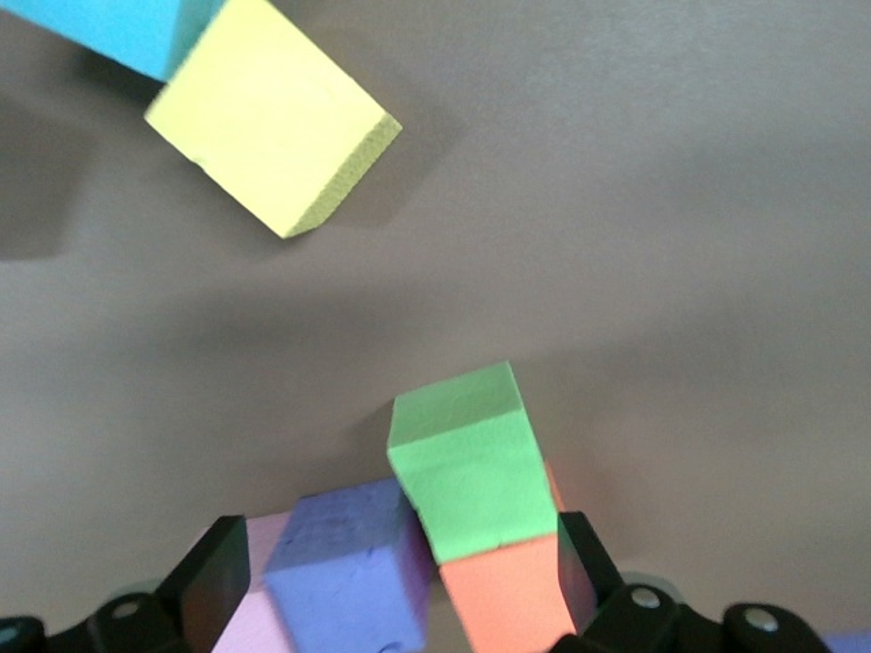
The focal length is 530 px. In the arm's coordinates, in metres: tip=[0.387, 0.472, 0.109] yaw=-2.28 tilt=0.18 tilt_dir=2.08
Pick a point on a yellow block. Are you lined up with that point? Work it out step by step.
Yellow block: at (259, 108)
Going straight down, the gripper lands at: (419, 437)
Error right in the image: about -0.052 m
Error up in the image: about 0.127 m
Image right, in the arm's axes = (cos(yaw), sin(yaw)) = (cos(-2.28), sin(-2.28)) = (-0.651, -0.759)
Image up, in the arm's axes = (-sin(yaw), cos(yaw)) = (0.759, -0.651)
Move = error right * image right + error up * image up = -0.052 * (-0.651, -0.759) + 0.127 * (0.759, -0.651) = (0.130, -0.043) m
Target = tip + move = (0.387, 0.472) + (0.130, -0.043) = (0.517, 0.429) m
Distance to move = sqrt(0.130^2 + (-0.043)^2) = 0.137 m
Lined up (within 0.02 m)? 0.137 >= 0.02, so no
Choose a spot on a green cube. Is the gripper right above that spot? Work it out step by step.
Green cube: at (464, 455)
Going straight down, the gripper lands at: (419, 437)
Error right in the image: about 0.019 m
Error up in the image: about -0.005 m
Image right, in the arm's axes = (cos(yaw), sin(yaw)) = (cos(-2.28), sin(-2.28)) = (-0.651, -0.759)
Image up, in the arm's axes = (-sin(yaw), cos(yaw)) = (0.759, -0.651)
Move = error right * image right + error up * image up = 0.019 * (-0.651, -0.759) + (-0.005) * (0.759, -0.651) = (-0.016, -0.011) m
Target = tip + move = (0.387, 0.472) + (-0.016, -0.011) = (0.371, 0.461) m
Distance to move = sqrt((-0.016)^2 + (-0.011)^2) = 0.019 m
Lined up (within 0.02 m)? 0.019 < 0.02, so yes
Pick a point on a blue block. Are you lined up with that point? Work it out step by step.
Blue block: at (349, 570)
Going straight down, the gripper lands at: (419, 437)
Error right in the image: about -0.031 m
Error up in the image: about -0.064 m
Image right, in the arm's axes = (cos(yaw), sin(yaw)) = (cos(-2.28), sin(-2.28)) = (-0.651, -0.759)
Image up, in the arm's axes = (-sin(yaw), cos(yaw)) = (0.759, -0.651)
Move = error right * image right + error up * image up = -0.031 * (-0.651, -0.759) + (-0.064) * (0.759, -0.651) = (-0.028, 0.065) m
Target = tip + move = (0.387, 0.472) + (-0.028, 0.065) = (0.359, 0.537) m
Distance to move = sqrt((-0.028)^2 + 0.065^2) = 0.071 m
Lined up (within 0.02 m)? 0.071 >= 0.02, so no
